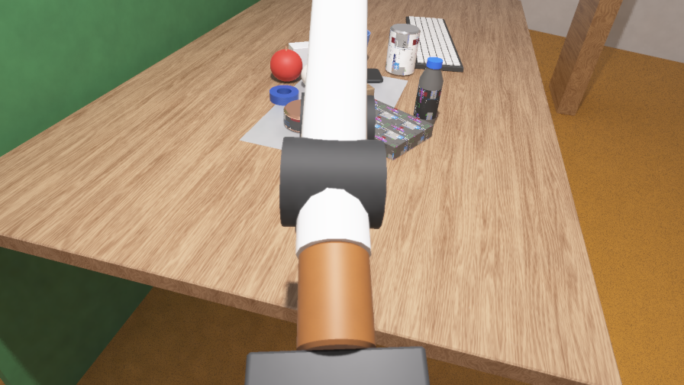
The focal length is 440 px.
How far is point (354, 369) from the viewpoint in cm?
29.8

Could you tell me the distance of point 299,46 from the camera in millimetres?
1085

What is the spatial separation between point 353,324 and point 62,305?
96.1 centimetres

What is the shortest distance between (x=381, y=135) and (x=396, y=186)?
12.2 centimetres

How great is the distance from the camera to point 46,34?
0.824 metres

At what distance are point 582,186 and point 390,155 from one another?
1470 mm

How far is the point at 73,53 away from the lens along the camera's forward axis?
893mm

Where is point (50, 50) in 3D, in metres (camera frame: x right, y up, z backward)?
(-0.554, 0.269, -0.840)

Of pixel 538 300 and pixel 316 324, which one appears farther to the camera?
pixel 538 300

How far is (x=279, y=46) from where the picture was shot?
4.057 feet

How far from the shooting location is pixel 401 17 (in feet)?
5.024

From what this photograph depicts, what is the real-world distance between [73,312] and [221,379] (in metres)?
0.387

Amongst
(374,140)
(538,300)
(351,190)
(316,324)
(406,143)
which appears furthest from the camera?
(406,143)

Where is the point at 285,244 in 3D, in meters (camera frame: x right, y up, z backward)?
(-0.078, -0.073, -0.614)

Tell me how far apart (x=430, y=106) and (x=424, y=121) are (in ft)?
0.133

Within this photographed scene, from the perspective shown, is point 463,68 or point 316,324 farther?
point 463,68

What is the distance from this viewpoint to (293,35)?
1.315 metres

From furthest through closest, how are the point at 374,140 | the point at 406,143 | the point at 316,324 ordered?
the point at 406,143 → the point at 374,140 → the point at 316,324

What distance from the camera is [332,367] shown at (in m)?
0.298

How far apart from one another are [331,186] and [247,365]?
0.146m

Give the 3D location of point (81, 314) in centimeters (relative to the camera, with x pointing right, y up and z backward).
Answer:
(-62.9, -29.4, -106.6)

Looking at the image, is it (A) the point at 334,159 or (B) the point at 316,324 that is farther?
(A) the point at 334,159

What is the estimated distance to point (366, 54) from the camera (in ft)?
1.473
